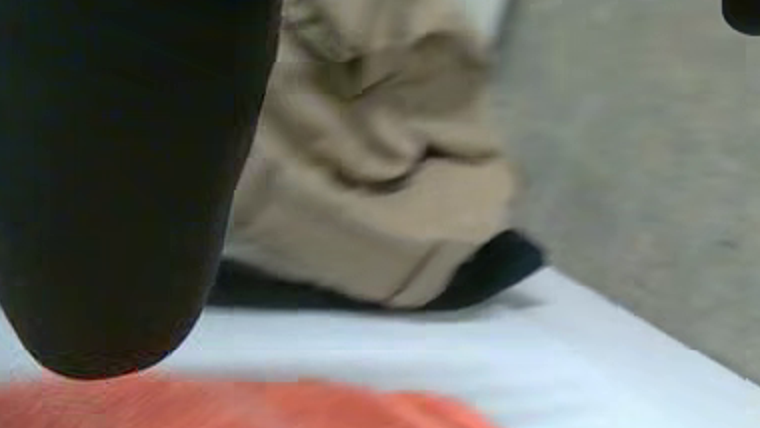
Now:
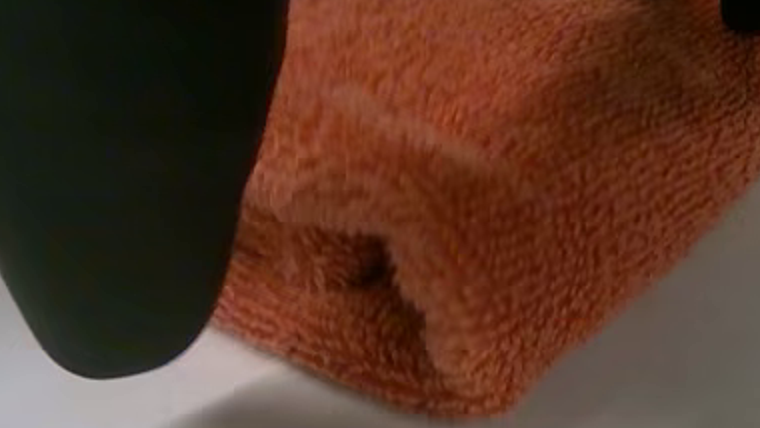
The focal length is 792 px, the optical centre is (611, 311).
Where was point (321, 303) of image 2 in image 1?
out of view
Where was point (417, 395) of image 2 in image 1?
out of view
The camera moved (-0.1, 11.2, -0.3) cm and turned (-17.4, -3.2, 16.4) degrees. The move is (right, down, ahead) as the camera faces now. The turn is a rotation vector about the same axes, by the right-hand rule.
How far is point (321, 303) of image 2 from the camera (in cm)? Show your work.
Match in image 1: out of view, so can't triangulate
Depth ~ 13.8 cm
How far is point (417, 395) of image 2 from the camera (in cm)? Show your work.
Match in image 1: out of view, so can't triangulate
Depth ~ 12.7 cm
